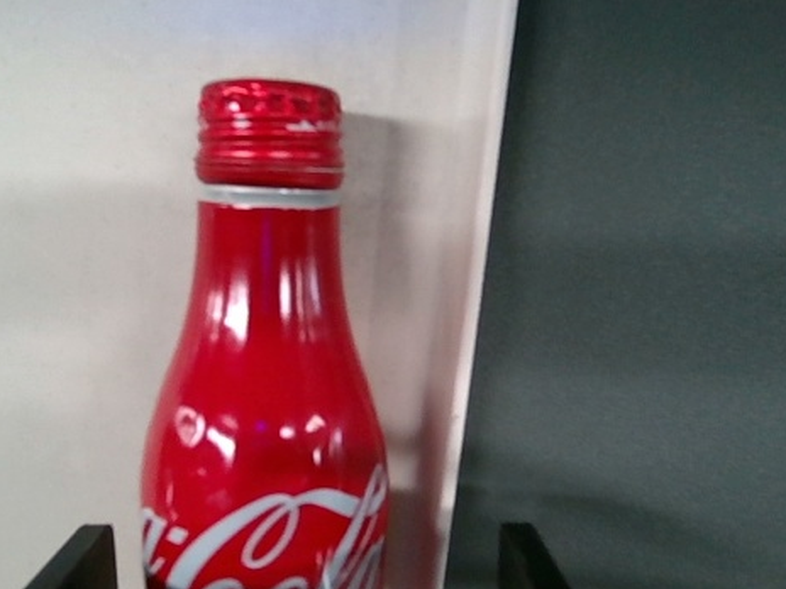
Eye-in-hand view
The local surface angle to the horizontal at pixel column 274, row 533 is 15 deg.
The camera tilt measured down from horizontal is 81 deg.
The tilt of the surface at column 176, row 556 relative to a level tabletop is 22 deg.
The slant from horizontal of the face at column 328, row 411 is 46 deg.
